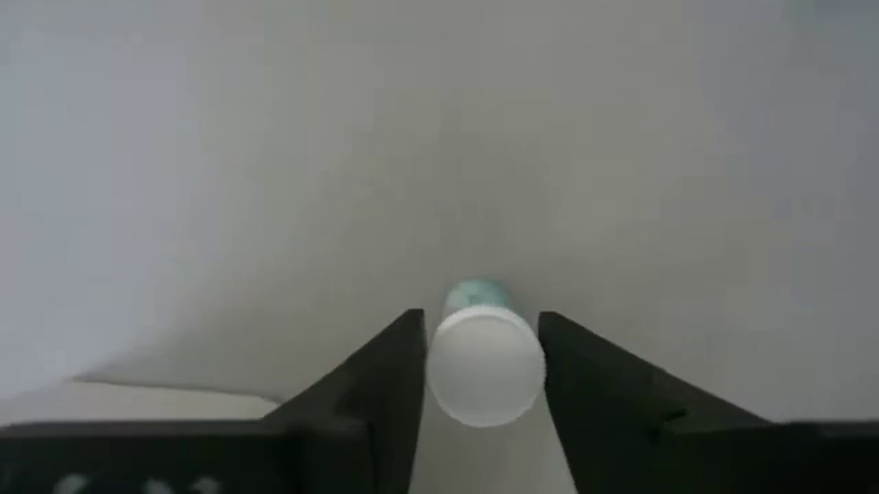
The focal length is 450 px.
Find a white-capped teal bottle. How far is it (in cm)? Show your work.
Location: (484, 364)
Edge pixels: (430, 389), (527, 324)
Apparent size = sqrt((527 - 430)**2 + (389 - 324)**2) = 117 px
Physical size ~ 2.5 cm
Depth = focal length * physical size / apparent size = 450 * 2.5 / 117 = 9.6 cm
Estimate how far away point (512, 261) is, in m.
0.153
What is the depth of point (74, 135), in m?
0.170
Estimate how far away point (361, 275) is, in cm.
16.1
